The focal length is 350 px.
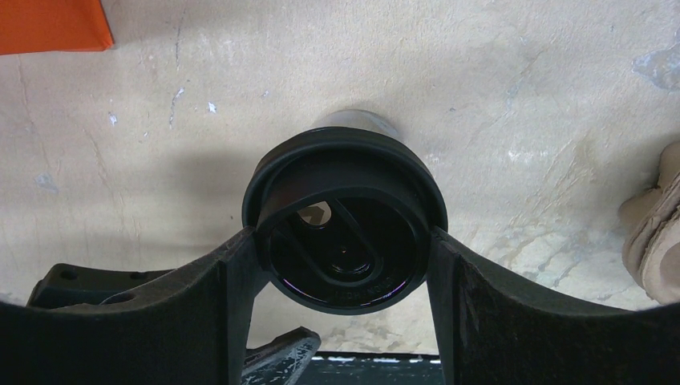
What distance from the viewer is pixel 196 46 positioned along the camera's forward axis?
20.3 cm

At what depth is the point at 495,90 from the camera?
206mm

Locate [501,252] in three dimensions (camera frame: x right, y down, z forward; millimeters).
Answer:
(117, 41, 262)

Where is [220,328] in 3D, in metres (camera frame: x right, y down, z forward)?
(-0.036, 0.037, 0.100)

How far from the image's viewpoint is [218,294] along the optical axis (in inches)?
3.85

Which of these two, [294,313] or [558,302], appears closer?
[558,302]

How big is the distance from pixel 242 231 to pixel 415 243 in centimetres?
6.8

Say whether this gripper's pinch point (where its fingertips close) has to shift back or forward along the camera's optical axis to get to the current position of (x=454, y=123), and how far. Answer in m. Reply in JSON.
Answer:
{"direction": "forward", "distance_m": 0.067}

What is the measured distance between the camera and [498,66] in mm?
199

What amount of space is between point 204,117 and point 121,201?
101 millimetres

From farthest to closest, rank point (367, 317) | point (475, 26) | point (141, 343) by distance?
point (367, 317), point (475, 26), point (141, 343)

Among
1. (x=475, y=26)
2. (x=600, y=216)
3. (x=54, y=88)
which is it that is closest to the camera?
(x=475, y=26)

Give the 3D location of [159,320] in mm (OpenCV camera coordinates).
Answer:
(-36, 24, 67)

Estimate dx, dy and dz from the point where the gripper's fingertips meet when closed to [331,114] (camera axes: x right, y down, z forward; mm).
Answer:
(-8, -67, 68)

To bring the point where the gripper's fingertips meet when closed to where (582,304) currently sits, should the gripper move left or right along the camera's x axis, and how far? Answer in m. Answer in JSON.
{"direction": "right", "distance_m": 0.049}

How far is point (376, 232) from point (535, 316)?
0.079 m

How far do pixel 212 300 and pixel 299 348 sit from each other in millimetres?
78

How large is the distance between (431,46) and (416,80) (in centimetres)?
2.0

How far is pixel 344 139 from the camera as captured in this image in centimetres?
12.9

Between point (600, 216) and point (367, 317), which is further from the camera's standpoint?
point (367, 317)

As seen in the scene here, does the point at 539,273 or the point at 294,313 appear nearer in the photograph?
the point at 539,273

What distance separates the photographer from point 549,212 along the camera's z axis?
24.3 centimetres

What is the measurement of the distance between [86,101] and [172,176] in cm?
6.9

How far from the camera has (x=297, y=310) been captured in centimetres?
30.4

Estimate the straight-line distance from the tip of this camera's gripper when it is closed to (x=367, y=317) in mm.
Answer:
177

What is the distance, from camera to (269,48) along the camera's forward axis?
20.1 centimetres

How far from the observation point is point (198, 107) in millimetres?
220
